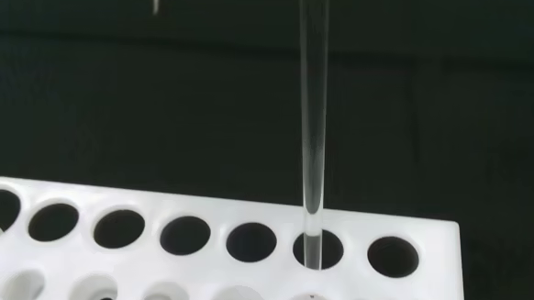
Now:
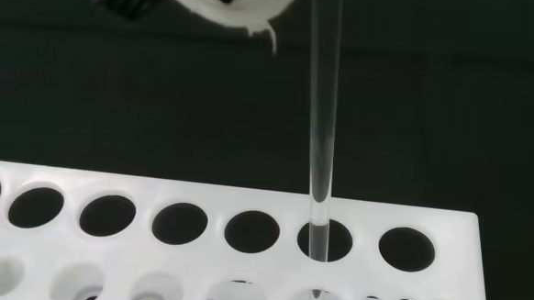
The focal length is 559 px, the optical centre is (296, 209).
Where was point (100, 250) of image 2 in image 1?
[113, 261]
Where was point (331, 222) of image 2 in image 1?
[324, 232]
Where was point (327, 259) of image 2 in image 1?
[320, 266]
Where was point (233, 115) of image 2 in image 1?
[233, 120]
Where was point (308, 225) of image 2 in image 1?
[303, 235]
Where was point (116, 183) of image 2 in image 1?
[125, 199]
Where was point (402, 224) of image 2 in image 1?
[389, 233]
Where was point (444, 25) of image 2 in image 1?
[436, 27]
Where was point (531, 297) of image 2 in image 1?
[514, 293]
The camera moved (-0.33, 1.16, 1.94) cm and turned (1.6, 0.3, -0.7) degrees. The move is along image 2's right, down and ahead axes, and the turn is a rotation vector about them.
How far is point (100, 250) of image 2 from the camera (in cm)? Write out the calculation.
Match in image 1: (113, 261)
Lens distortion: small
With the camera's turn undone = (113, 261) rotated by (-1.6, -0.3, 0.7) degrees = (108, 275)
Parallax in y = 275 - 250 = 25 px
Pixels from centre = 275 - 209 = 66 px
Depth = (focal length · move down - pixels from centre · move ahead) / parallax = (559 · 1.16 - 66 · 1.94) / 25 = (648.44 - 128.04) / 25 = 520.4 / 25 = 20.8 cm
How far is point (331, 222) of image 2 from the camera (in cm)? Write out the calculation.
Match in image 1: (324, 232)
Lens distortion: small
With the camera's turn undone = (324, 232) rotated by (-1.6, -0.3, 0.7) degrees = (321, 248)
Parallax in y = 248 - 222 = 26 px
Pixels from centre = 248 - 209 = 39 px
Depth = (focal length · move down - pixels from centre · move ahead) / parallax = (559 · 1.16 - 39 · 1.94) / 26 = (648.44 - 75.66) / 26 = 572.78 / 26 = 22.0 cm
